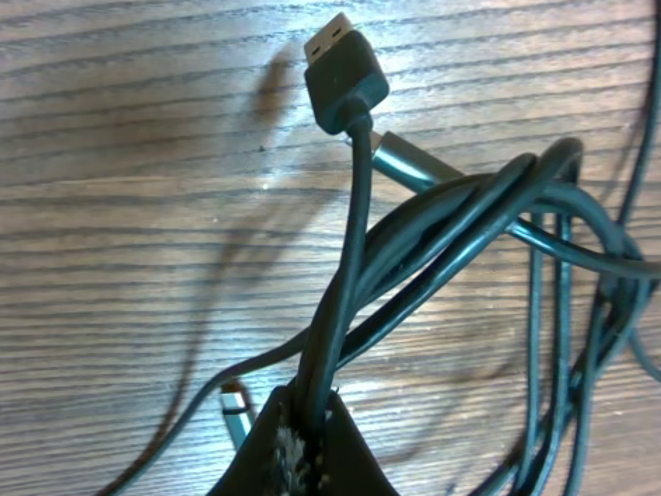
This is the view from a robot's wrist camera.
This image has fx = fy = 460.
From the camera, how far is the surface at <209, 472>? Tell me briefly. Close to 17.4 centimetres.
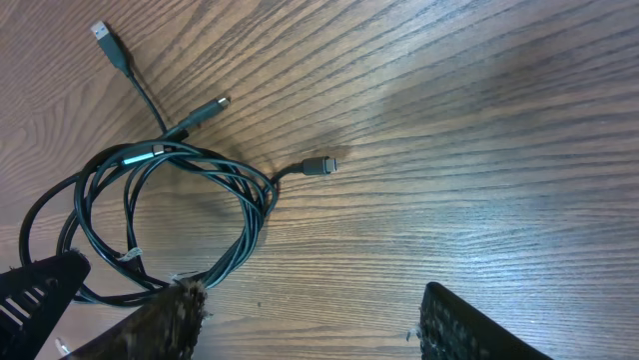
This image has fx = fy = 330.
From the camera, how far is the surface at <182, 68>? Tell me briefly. Close to 25.1 centimetres.
